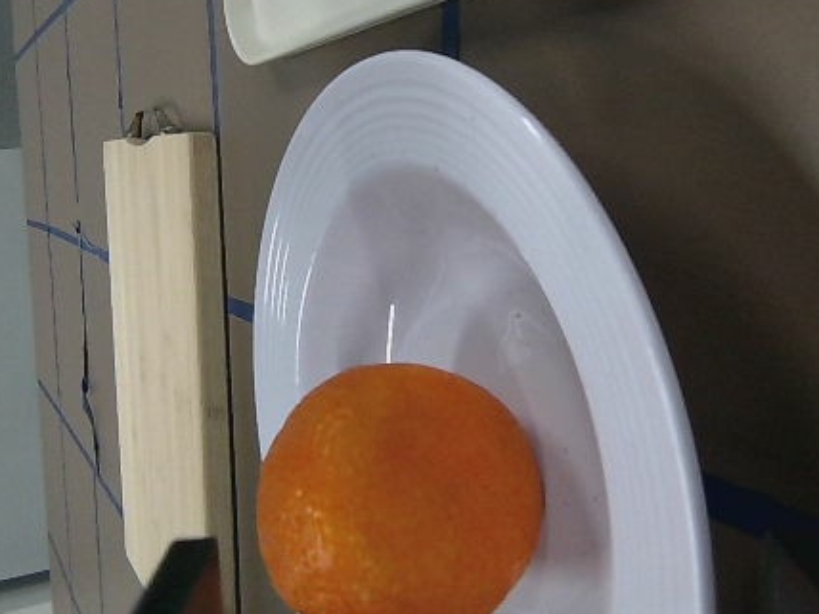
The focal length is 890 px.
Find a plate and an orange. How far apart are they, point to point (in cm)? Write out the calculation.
Plate: pixel (437, 234), depth ≈ 25.7 cm
Orange: pixel (402, 502), depth ≈ 20.3 cm
Offset across the image ≈ 6.2 cm
Depth offset = 25.7 - 20.3 = 5.4 cm
Straight-line distance = √(offset across the image² + depth offset²) = √(6.2² + 5.4²) = 8.2 cm
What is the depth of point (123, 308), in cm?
65.0
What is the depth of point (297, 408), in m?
0.23
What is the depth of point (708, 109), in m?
0.18
